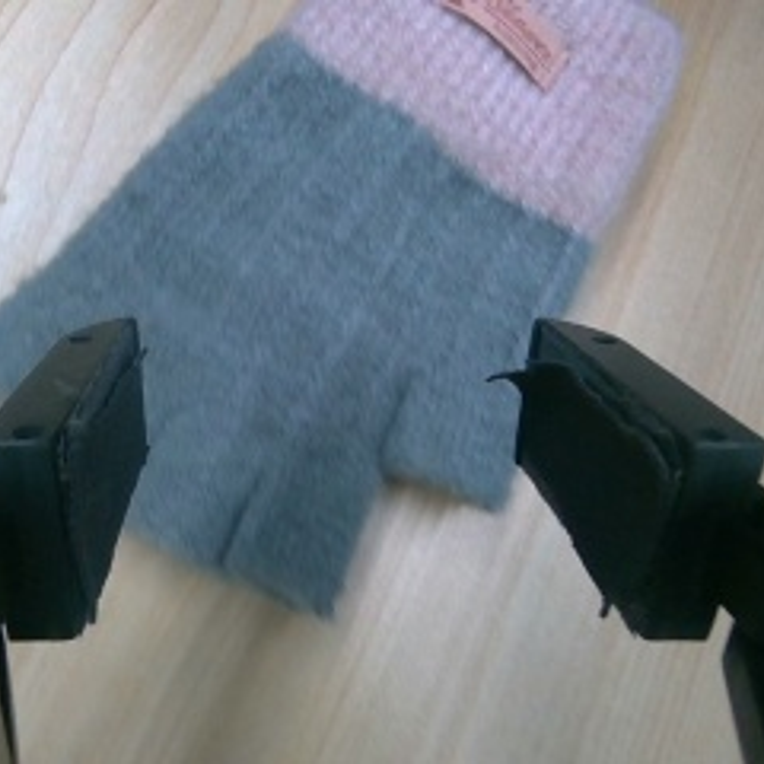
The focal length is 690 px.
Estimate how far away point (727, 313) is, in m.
0.180
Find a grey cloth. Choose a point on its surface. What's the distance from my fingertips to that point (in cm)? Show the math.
Where the fingertips would meet: at (317, 352), depth ≈ 10.8 cm
Grey cloth: at (329, 278), depth ≈ 16.6 cm
Forward = object depth − fingertip depth = 16.6 − 10.8 = 5.8 cm
Right of the fingertips ≈ 0.5 cm
Down from the fingertips ≈ -2.0 cm
Total distance = √(forward² + right² + down²) = √(5.8² + 0.5² + (-2.0)²) = 6.2 cm
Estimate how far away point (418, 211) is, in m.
0.168
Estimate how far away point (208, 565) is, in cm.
15.2
